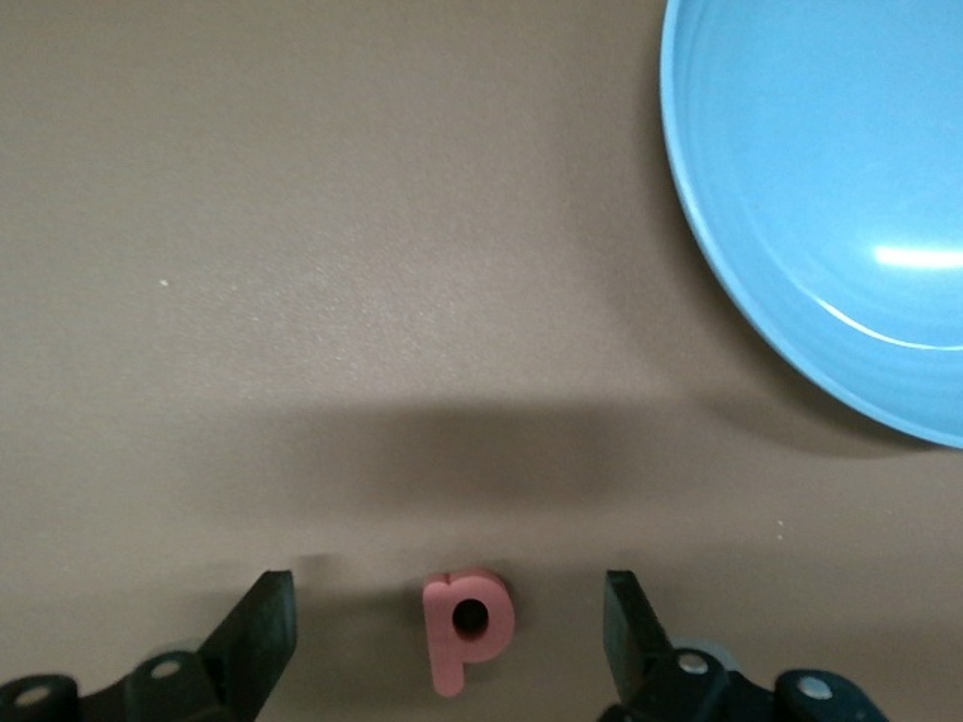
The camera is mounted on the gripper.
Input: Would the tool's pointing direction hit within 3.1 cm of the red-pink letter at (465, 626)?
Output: yes
